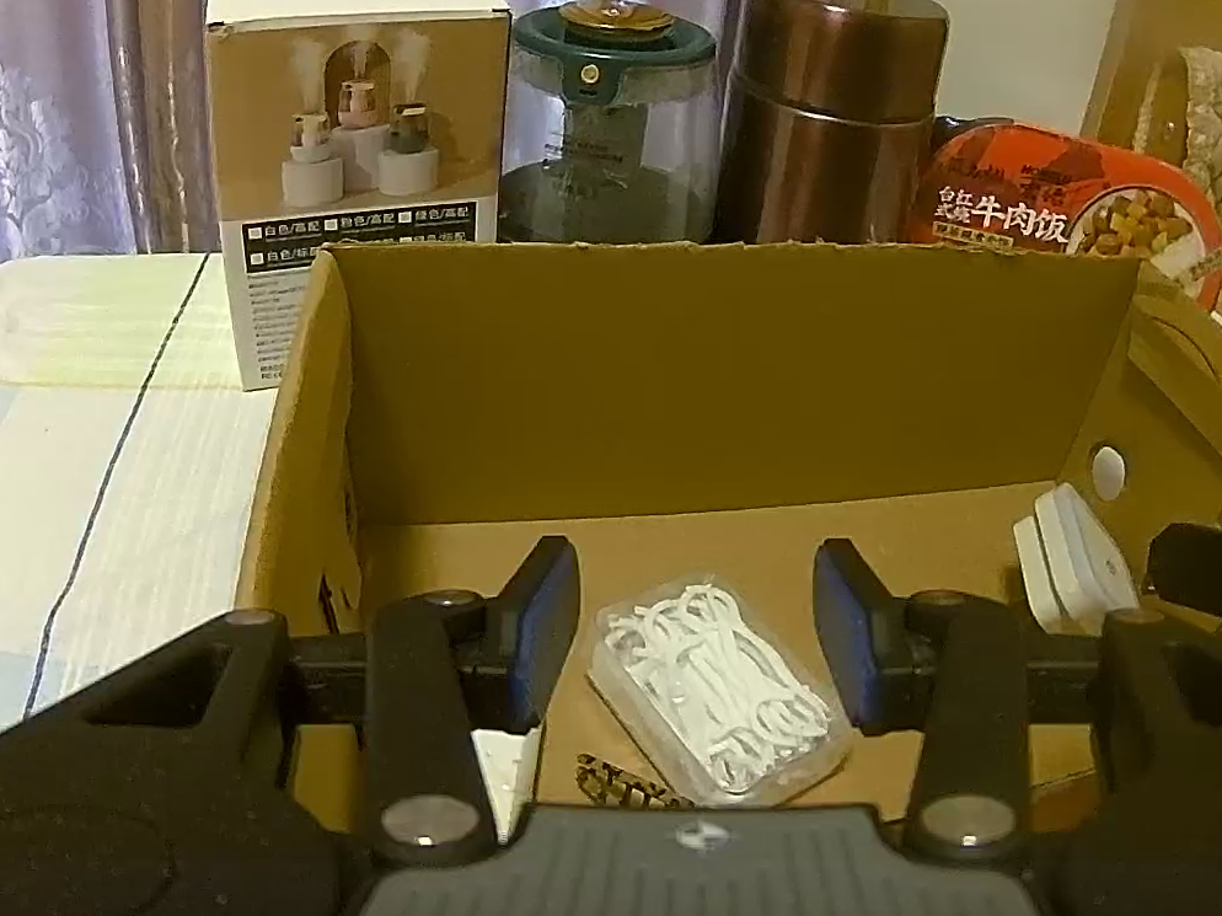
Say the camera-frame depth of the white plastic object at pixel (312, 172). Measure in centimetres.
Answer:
36.6
